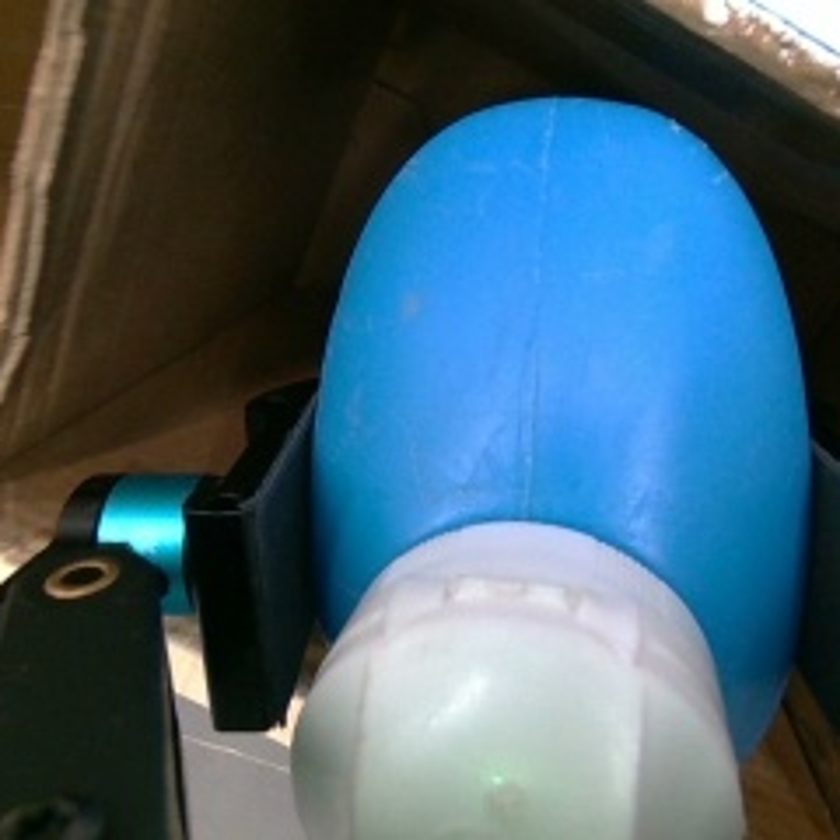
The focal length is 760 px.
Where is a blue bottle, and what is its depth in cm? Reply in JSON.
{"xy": [561, 481], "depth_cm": 7.5}
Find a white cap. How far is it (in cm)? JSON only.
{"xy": [512, 712], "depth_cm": 5.5}
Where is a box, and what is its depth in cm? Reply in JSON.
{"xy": [50, 194], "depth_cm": 9.1}
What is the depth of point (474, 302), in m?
0.081
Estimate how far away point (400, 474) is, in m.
0.080
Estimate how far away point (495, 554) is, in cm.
6.7
